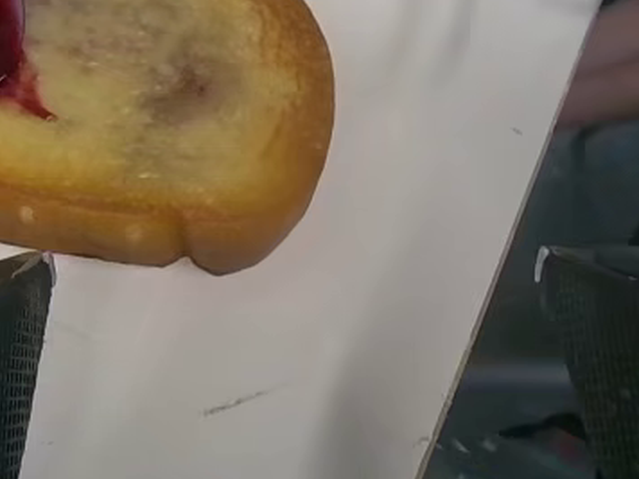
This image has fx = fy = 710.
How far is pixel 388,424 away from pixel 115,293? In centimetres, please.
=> Looks like 7 centimetres.
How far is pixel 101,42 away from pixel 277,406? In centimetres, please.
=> Looks like 10 centimetres.
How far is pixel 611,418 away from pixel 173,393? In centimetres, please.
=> Looks like 10 centimetres.
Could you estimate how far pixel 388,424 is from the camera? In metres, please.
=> Roughly 0.17 metres from the viewpoint.
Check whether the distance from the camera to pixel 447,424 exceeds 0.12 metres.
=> yes
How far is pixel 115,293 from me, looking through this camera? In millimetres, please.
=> That's 164 millimetres.
